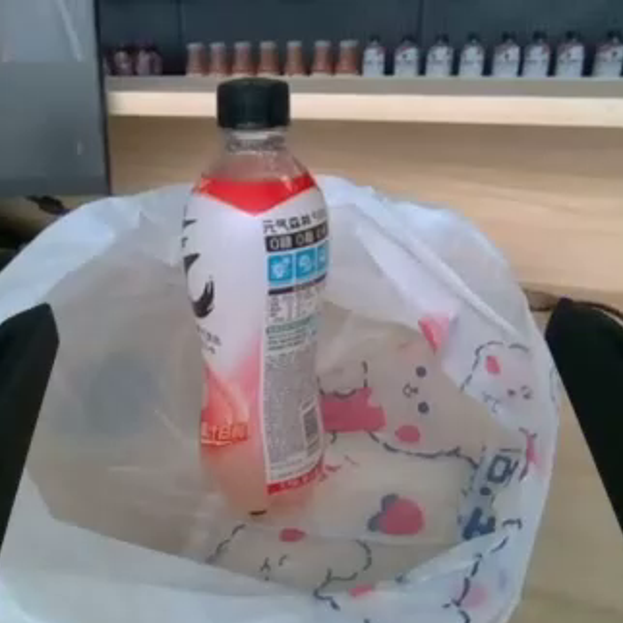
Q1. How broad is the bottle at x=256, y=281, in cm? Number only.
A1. 5.2

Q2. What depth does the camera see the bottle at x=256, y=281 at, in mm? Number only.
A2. 236

